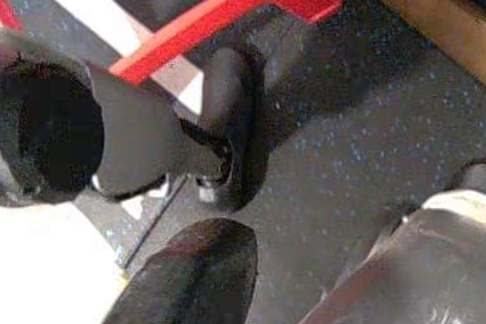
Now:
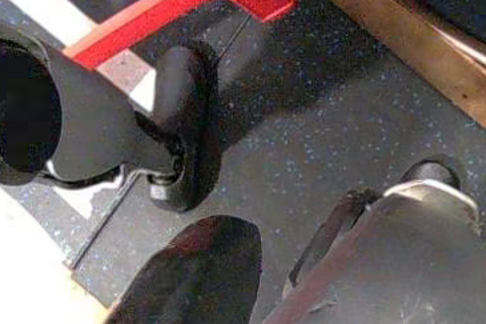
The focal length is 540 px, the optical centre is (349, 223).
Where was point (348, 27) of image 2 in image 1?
[395, 25]
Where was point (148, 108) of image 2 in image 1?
[196, 111]
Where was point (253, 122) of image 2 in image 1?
[300, 122]
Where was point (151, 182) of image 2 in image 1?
[199, 184]
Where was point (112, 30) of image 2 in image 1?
[165, 38]
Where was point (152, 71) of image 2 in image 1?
[200, 74]
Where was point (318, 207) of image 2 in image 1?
[365, 208]
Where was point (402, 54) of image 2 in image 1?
[451, 51]
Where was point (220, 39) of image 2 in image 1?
[266, 40]
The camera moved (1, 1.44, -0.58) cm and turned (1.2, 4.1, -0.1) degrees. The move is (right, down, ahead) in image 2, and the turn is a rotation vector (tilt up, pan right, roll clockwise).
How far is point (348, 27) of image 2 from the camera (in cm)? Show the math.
Match in image 1: (395, 25)
Lens distortion: small
Without the rotation = (395, 25) rotated by (-1.2, -4.1, 0.1) degrees = (356, 38)
Shift in y = 38 - 27 = 11 px
Pixels from centre = 38 - 223 = -185 px
Depth = (focal length × move down - pixels from centre × move ahead) / shift = (540 × 1.44 - (-185) × (-0.58)) / 11 = (777.6 - 107.3) / 11 = 670.3 / 11 = 60.9 cm
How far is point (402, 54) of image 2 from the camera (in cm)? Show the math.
Match in image 1: (451, 51)
Lens distortion: small
Without the rotation = (451, 51) rotated by (-1.2, -4.1, 0.1) degrees = (411, 65)
Shift in y = 65 - 54 = 11 px
Pixels from centre = 65 - 223 = -158 px
Depth = (focal length × move down - pixels from centre × move ahead) / shift = (540 × 1.44 - (-158) × (-0.58)) / 11 = (777.6 - 91.64) / 11 = 685.96 / 11 = 62.4 cm
